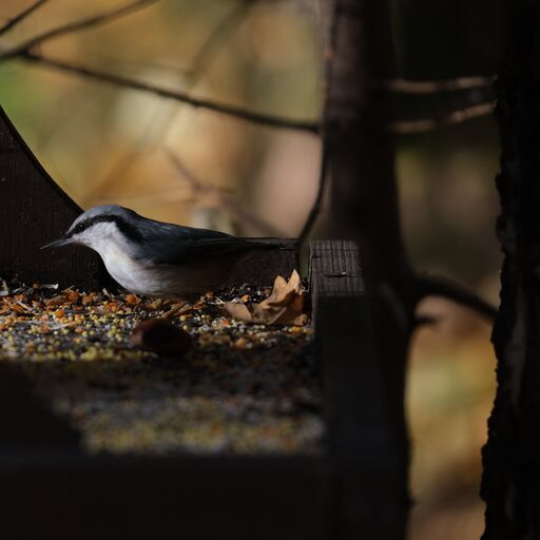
Prompt: Regardless of distance from the camera, is the nuthatch bird at (160, 251) or the brown nut at (161, 338) bigger?
Response: nuthatch bird

Prompt: i need the depth for the nuthatch bird at (160, 251)
Use inches. Just the number.
Response: 39.1

